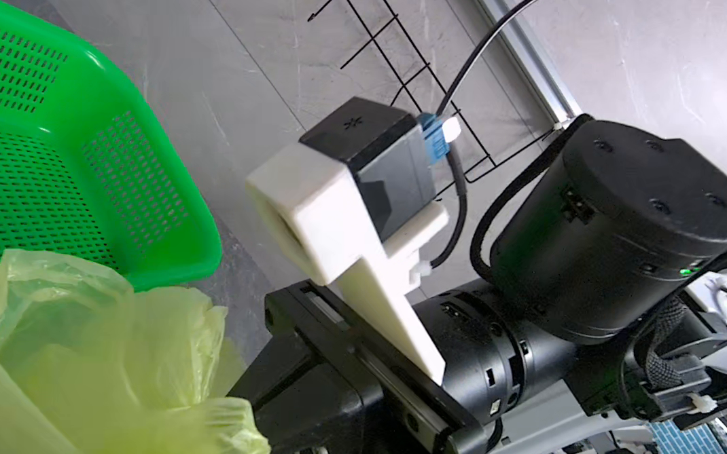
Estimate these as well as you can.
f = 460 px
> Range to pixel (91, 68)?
43.9 centimeters.
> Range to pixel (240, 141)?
72.3 centimeters.
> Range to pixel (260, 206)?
13.3 centimeters.
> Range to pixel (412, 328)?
15.1 centimeters.
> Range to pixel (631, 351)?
22.4 centimeters.
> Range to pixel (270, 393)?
15.6 centimeters.
